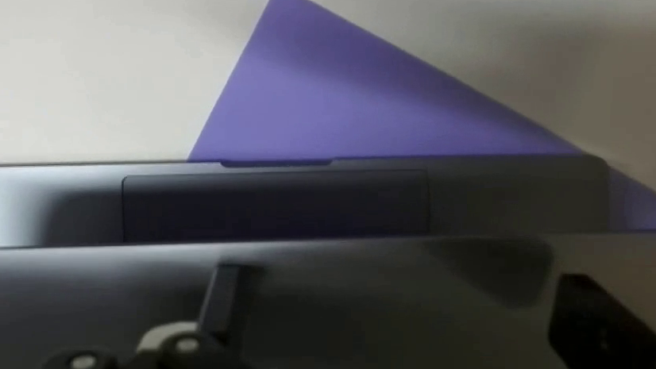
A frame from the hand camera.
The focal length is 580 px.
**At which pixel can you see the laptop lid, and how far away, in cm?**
(384, 326), 17.0 cm

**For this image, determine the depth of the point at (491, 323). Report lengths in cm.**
17.3 cm

